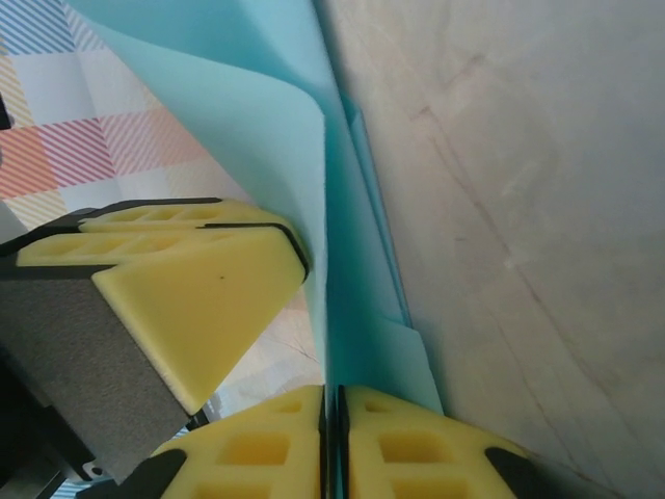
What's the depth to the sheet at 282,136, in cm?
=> Its depth is about 8.2 cm.
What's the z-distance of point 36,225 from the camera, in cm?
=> Around 57.6 cm.
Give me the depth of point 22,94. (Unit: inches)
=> I'd estimate 21.1 in.
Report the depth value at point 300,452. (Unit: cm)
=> The camera is 6.2 cm from point 300,452.
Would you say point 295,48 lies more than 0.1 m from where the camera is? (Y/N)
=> N
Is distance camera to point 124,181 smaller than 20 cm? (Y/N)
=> N
